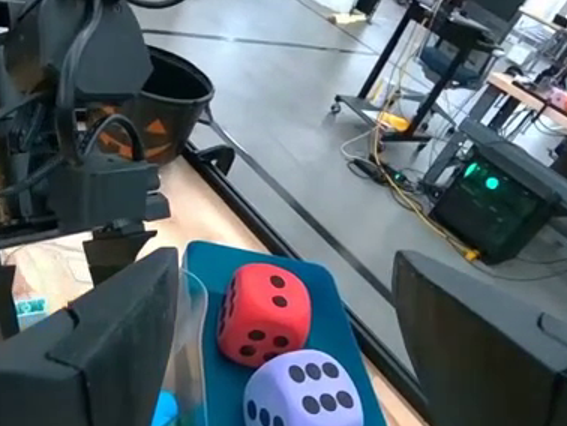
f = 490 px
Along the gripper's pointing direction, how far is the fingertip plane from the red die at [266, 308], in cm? Approximately 31.3 centimeters
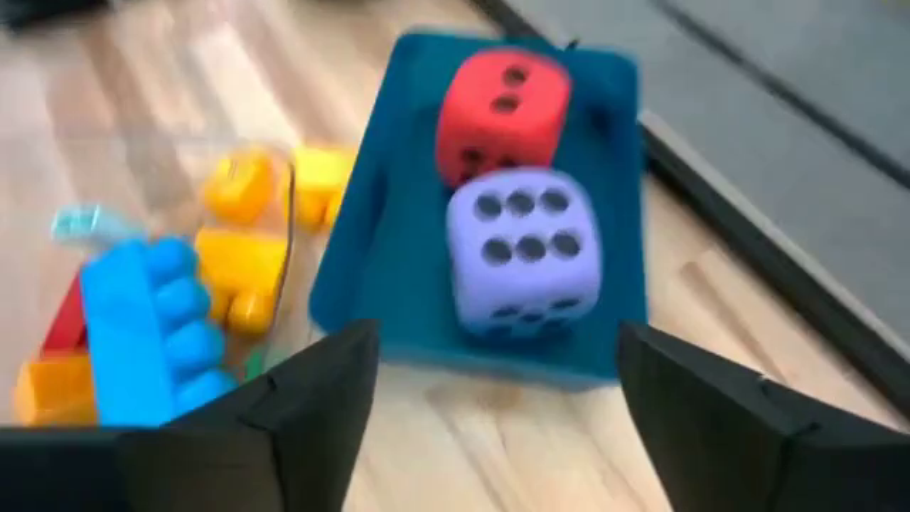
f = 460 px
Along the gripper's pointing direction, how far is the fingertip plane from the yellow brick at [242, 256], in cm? Approximately 18.8 centimeters
